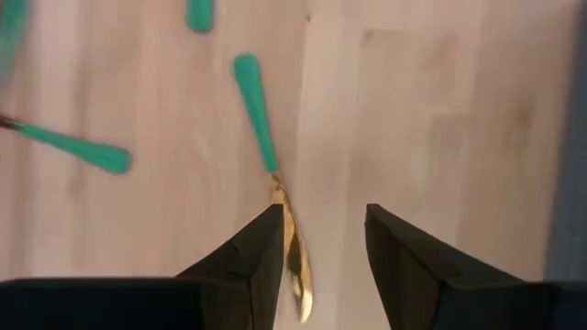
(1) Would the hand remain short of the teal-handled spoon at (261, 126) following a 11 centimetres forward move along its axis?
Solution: Yep.
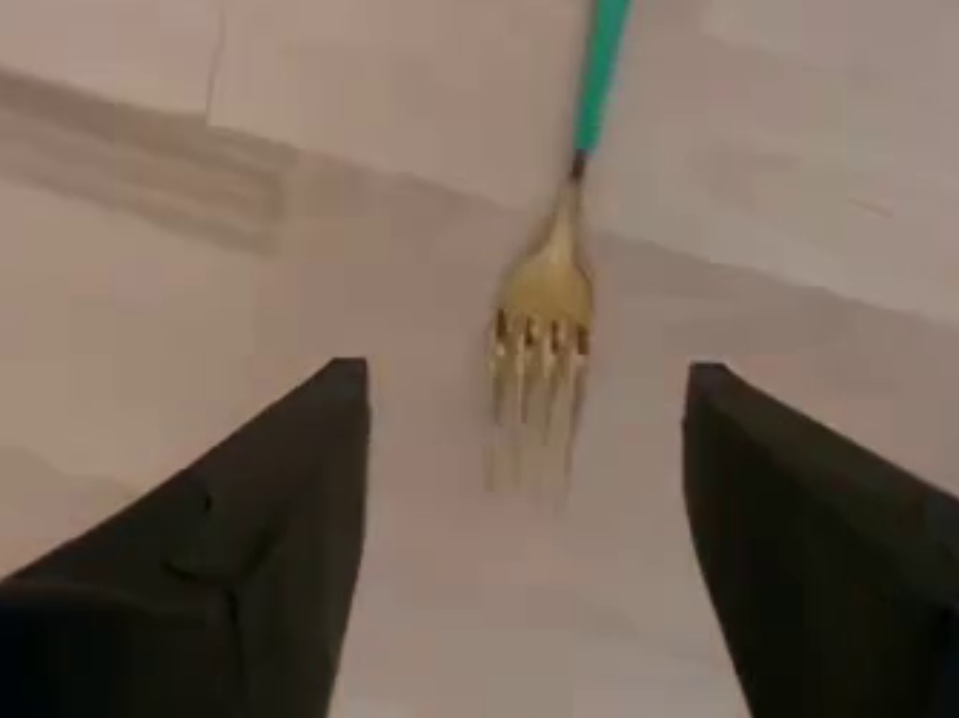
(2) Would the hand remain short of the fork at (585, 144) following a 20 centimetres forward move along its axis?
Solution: Nope.
